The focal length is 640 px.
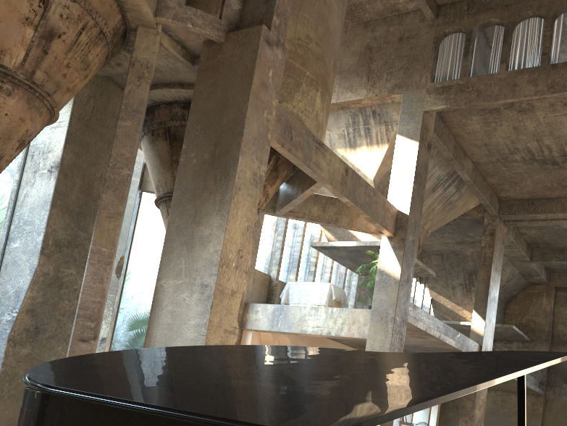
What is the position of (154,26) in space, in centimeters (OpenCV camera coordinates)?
(-182, -259, 955)

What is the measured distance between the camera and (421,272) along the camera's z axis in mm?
19329

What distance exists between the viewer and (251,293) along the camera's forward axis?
57.4ft

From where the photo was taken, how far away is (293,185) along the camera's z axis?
13.8m

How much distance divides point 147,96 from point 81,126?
2121 mm

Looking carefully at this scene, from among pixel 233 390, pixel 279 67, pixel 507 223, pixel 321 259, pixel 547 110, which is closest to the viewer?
pixel 233 390

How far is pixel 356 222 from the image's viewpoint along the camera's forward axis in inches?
582

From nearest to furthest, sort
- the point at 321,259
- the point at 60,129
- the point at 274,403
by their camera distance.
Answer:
the point at 274,403, the point at 60,129, the point at 321,259

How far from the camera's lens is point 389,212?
47.9 ft

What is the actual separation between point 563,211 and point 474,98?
734 cm

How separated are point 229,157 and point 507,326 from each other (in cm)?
2013

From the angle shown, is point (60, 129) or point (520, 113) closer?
point (60, 129)

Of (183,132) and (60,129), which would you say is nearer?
(60,129)

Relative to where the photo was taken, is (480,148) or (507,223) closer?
(480,148)

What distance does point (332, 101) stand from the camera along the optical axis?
1725 centimetres

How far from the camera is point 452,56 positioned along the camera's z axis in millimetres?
16077

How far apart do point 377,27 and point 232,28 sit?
27.5 feet

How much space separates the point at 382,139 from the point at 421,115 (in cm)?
168

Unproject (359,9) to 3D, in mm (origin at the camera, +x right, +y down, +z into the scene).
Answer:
(1923, -5065, 17133)

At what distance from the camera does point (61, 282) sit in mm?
10427

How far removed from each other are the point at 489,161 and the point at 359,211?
23.0 ft

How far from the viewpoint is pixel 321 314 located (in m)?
15.6

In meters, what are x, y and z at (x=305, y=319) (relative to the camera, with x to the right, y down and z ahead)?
(0.56, 2.67, 15.81)
